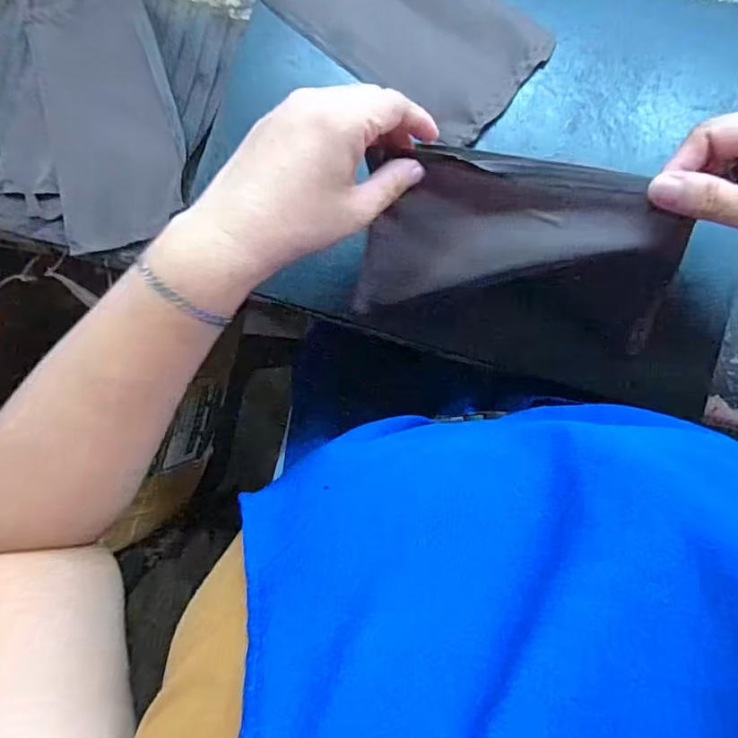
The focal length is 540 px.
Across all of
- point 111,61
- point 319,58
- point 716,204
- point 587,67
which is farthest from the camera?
point 111,61

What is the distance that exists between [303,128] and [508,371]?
23.4cm

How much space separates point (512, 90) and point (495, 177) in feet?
0.45

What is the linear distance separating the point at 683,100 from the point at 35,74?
528mm

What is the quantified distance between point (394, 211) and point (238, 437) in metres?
0.72

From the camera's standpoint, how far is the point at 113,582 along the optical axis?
0.983 ft

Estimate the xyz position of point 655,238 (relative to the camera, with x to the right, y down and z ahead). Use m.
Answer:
(0.155, -0.072, 0.279)

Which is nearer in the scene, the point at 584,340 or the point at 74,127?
the point at 584,340

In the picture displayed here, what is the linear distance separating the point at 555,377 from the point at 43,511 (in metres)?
0.32

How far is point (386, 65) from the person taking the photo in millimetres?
402

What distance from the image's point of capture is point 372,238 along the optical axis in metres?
0.34

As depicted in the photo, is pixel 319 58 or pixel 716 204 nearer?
pixel 716 204

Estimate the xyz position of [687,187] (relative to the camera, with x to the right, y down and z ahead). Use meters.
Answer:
(0.155, -0.089, 0.248)

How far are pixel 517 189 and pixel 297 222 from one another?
5.02 inches

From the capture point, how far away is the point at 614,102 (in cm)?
37.0

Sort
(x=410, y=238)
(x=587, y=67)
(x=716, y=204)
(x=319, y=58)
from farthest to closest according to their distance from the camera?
1. (x=319, y=58)
2. (x=587, y=67)
3. (x=410, y=238)
4. (x=716, y=204)

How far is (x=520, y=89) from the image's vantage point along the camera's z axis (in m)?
0.38

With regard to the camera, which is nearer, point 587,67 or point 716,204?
point 716,204

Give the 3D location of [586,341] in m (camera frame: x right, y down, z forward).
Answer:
(0.153, -0.021, 0.367)

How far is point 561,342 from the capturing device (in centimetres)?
37.9

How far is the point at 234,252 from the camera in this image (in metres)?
0.25

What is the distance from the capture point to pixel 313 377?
0.73 metres

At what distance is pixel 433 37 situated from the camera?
0.40m
